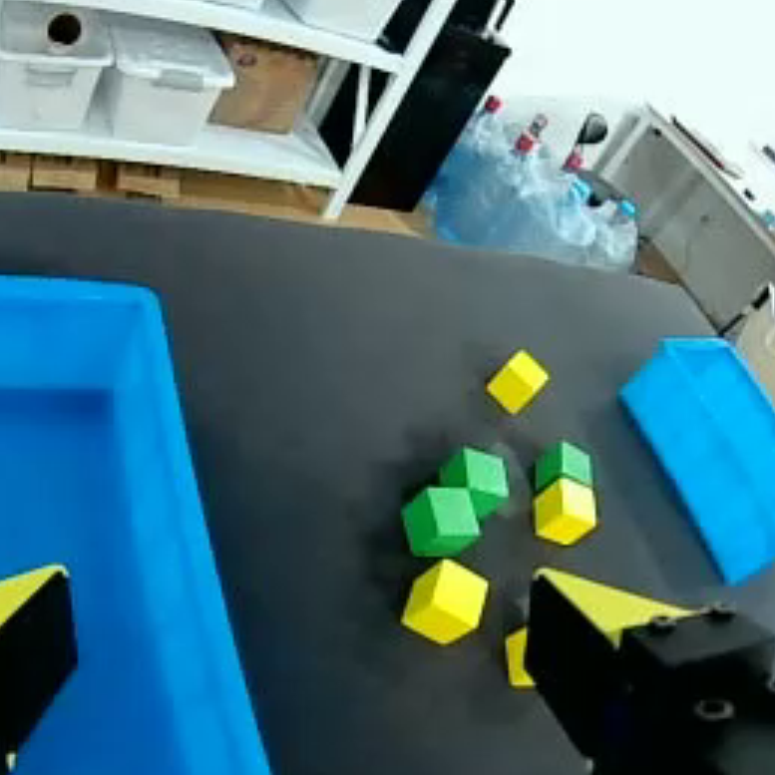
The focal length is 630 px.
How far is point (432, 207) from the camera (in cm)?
214.3
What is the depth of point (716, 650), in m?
0.065
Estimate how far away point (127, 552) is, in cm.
27.5
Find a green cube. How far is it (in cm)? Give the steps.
Pixel: (438, 522)
Opposite edges: (405, 530), (475, 513)
Size in pixels = sqrt((475 - 405)**2 + (530 - 513)**2) = 72 px
Actual size ~ 4.1 cm
Depth = focal length * actual size / size in pixels = 630 * 4.1 / 72 = 35.9 cm
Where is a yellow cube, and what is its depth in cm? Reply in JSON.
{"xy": [444, 596], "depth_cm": 29.5}
